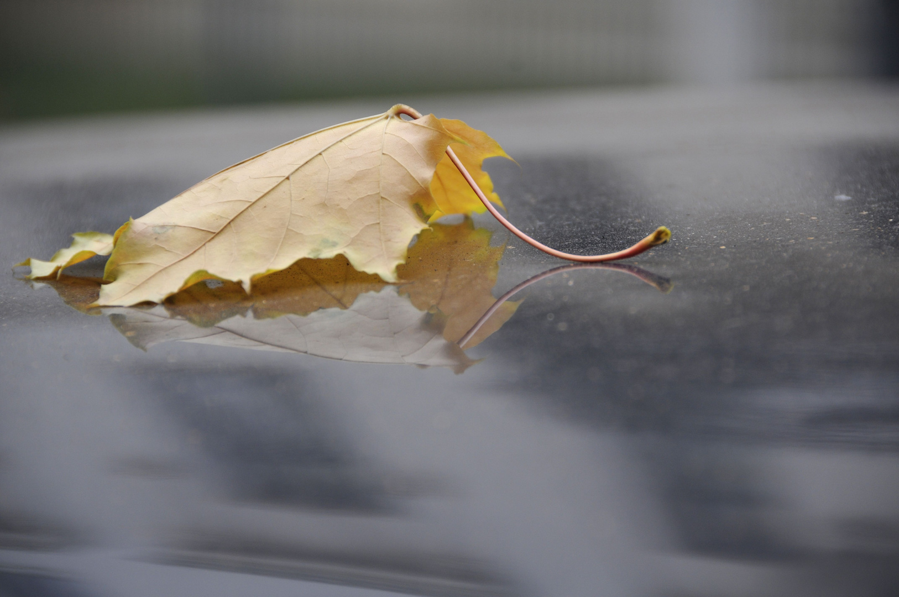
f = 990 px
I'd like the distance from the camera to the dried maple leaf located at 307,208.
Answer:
23.6 cm.
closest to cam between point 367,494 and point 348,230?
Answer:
Point 367,494.
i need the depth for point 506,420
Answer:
16.7 cm.
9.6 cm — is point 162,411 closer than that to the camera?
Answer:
No.
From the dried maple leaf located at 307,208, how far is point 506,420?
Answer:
9.1 cm.
